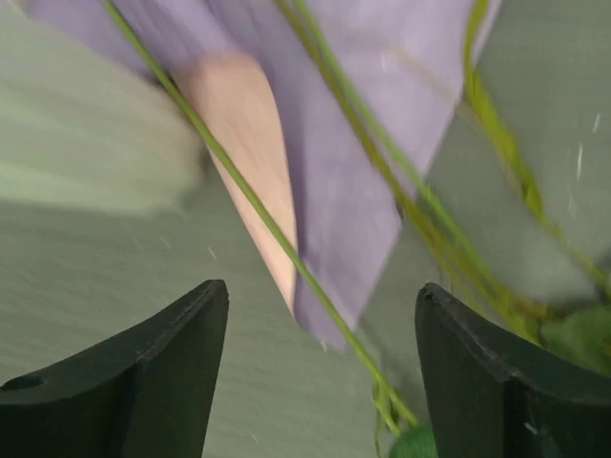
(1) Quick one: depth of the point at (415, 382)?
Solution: Approximately 30.2 centimeters
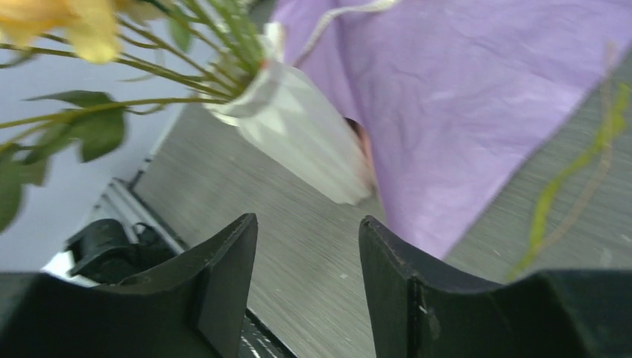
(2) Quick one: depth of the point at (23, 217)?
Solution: Approximately 63.8 centimeters
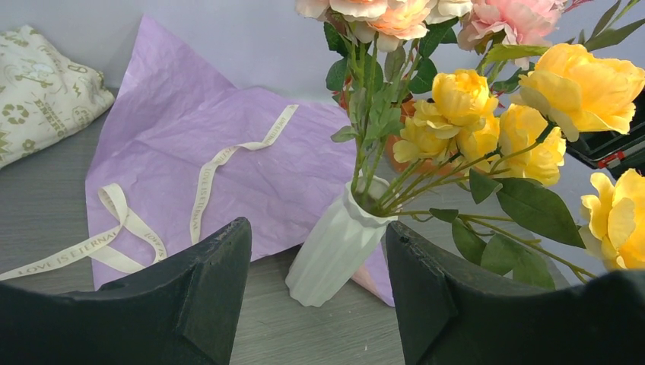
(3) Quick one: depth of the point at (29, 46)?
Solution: Approximately 54.0 centimeters
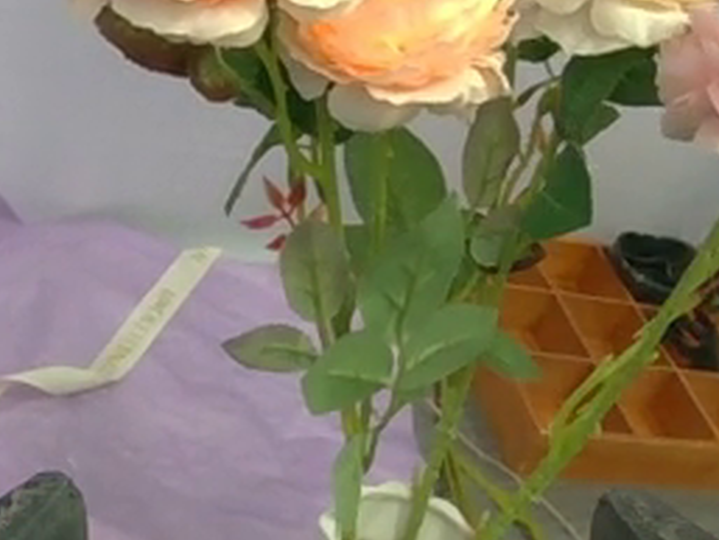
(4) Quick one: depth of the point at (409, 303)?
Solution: Approximately 36.7 centimeters
